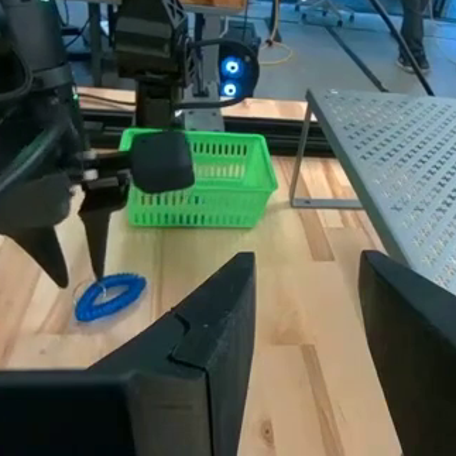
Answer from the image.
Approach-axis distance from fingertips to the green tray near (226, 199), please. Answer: 31.8 cm
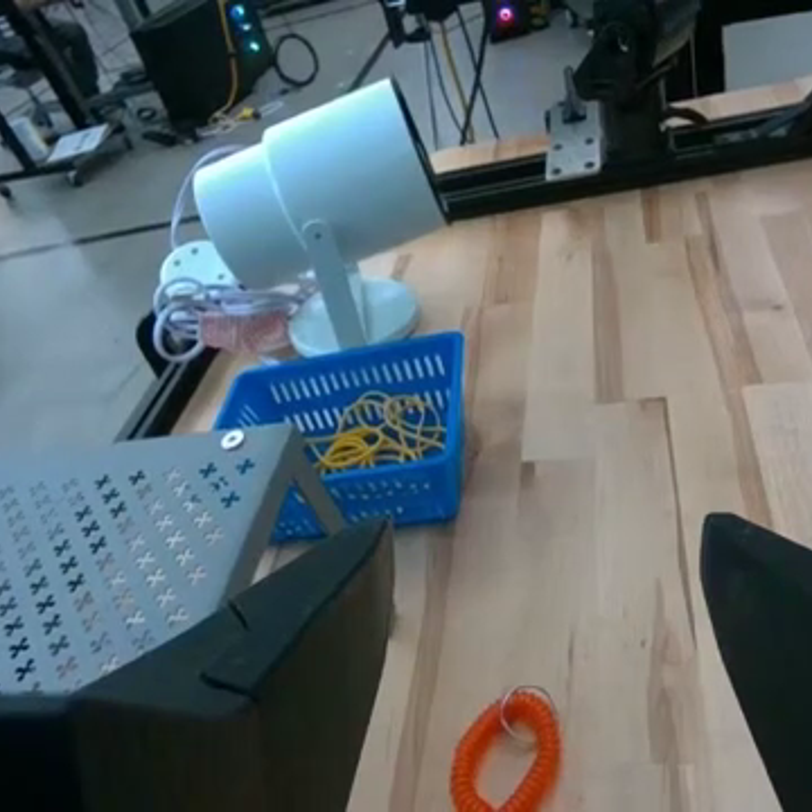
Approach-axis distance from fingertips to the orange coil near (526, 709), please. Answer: 15.3 cm
